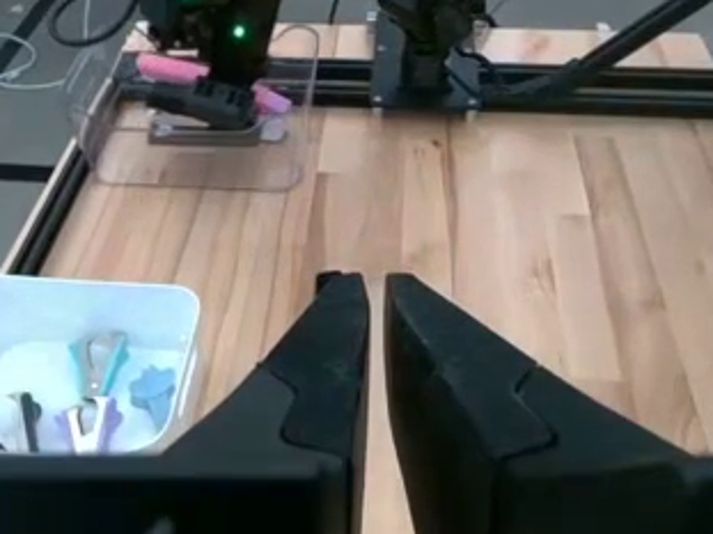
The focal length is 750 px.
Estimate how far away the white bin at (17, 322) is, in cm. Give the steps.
Actual size: about 12.0 cm
Opposite edges: (47, 433), (49, 279)
Size in pixels = sqrt((49 - 47)^2 + (433 - 279)^2) = 154 px
Depth = focal length * actual size / size in pixels = 750 * 12.0 / 154 = 58.4 cm
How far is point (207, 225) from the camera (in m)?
0.745
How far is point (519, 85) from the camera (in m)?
0.855
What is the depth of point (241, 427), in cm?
6.3
